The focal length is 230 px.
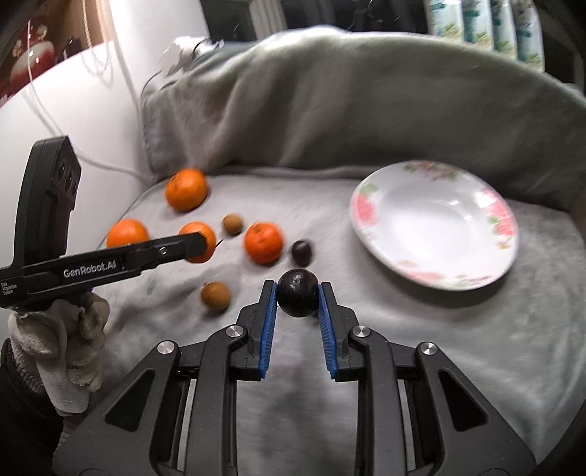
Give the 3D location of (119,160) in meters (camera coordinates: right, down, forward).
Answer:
(-0.372, -0.151, 0.358)

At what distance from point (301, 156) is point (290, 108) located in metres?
0.072

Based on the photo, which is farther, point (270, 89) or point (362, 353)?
point (270, 89)

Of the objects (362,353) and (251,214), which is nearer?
(362,353)

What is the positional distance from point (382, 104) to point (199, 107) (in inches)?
10.65

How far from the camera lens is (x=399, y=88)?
0.632 feet

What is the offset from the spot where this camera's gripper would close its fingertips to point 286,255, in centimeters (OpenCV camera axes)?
(-0.9, -1.3, 9.5)

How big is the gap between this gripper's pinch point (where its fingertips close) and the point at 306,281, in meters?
0.019

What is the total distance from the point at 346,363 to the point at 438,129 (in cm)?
26.7

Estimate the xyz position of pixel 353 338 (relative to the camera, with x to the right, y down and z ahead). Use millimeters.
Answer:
(22, 40, 75)

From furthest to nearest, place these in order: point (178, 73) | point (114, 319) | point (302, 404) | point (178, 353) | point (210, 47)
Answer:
1. point (178, 73)
2. point (210, 47)
3. point (114, 319)
4. point (302, 404)
5. point (178, 353)

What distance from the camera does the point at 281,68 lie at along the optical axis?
226 mm

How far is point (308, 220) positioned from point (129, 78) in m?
0.499

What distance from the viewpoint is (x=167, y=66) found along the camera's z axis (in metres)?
0.289

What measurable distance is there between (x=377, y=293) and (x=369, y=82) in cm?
21.7

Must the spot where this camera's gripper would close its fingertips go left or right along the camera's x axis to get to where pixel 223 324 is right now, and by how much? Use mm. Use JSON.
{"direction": "left", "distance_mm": 63}

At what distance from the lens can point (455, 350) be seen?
0.118 m

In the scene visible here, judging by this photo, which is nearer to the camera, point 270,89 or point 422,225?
point 422,225

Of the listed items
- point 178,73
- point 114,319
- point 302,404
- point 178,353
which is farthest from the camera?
point 178,73

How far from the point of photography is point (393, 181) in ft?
0.791

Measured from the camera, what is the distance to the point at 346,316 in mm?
90

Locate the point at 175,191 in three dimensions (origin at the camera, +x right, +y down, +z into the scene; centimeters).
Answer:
(-17.7, -6.0, 30.0)

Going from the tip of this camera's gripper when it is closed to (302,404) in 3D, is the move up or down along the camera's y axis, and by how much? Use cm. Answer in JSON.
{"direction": "down", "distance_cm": 8.1}

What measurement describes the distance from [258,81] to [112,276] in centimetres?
27.1

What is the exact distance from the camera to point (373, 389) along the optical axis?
0.050m

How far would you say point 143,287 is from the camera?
0.229 meters

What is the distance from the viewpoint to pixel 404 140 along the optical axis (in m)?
0.238
